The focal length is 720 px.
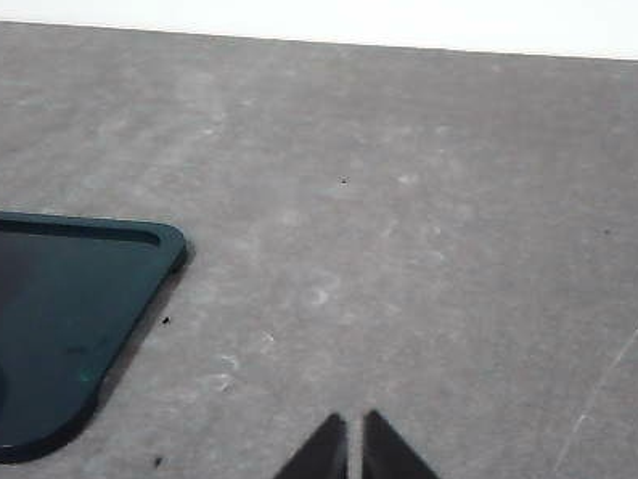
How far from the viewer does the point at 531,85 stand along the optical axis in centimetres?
61.0

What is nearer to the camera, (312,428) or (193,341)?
(312,428)

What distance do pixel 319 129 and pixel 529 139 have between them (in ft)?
0.499

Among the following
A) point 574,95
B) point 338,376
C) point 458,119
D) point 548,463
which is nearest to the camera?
point 548,463

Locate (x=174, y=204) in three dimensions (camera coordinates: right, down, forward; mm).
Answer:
(-86, -21, 437)

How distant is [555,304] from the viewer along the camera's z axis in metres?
0.347

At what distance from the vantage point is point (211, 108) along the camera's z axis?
1.863ft

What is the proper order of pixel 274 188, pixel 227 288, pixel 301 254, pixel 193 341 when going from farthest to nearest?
pixel 274 188 > pixel 301 254 > pixel 227 288 > pixel 193 341

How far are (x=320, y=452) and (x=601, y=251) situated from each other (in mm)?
324

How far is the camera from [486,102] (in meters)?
0.578

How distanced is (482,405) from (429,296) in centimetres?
7.7

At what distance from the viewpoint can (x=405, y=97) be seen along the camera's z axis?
58.8 centimetres

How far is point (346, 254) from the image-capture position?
0.388m

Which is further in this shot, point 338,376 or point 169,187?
point 169,187

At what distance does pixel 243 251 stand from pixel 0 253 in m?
0.125

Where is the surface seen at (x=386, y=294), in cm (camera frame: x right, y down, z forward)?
(3.3, 2.7, 35.5)

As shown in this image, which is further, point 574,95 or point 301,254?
point 574,95

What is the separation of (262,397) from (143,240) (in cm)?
13.8

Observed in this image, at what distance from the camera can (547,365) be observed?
0.310m

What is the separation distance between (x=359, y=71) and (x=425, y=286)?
0.330 meters

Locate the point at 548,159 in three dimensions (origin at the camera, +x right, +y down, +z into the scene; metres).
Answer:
(0.156, -0.054, 0.488)

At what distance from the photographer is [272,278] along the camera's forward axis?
0.369 meters

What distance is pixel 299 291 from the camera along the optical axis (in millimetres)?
359
